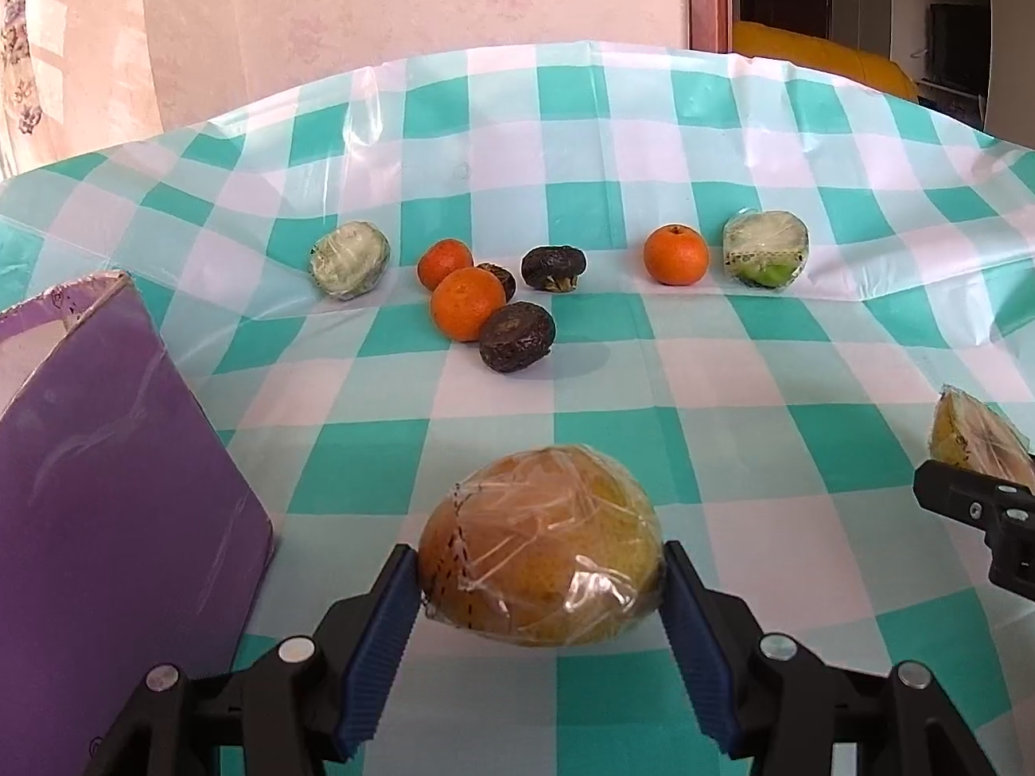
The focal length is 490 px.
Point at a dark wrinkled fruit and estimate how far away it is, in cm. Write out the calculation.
Pixel: (517, 333)
Edge pixels: (481, 355), (551, 317)
Size in pixels = √((551 - 481)² + (355 - 317)²) = 80 px
Real size ≈ 3.9 cm
Depth = focal length × real size / size in pixels = 490 × 3.9 / 80 = 23.9 cm
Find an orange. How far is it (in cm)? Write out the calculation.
Pixel: (468, 294)
Edge pixels: (441, 331), (490, 272)
Size in pixels = √((490 - 441)² + (331 - 272)²) = 77 px
Real size ≈ 4.2 cm
Depth = focal length × real size / size in pixels = 490 × 4.2 / 77 = 26.7 cm
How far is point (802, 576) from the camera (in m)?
0.152
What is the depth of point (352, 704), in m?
0.065
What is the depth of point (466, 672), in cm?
13.8
